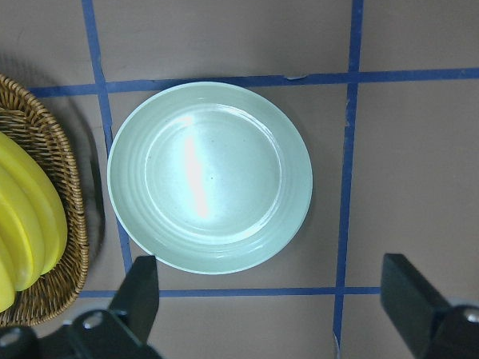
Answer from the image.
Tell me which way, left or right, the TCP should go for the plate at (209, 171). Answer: Hmm, left.
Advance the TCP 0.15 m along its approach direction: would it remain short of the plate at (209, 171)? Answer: yes
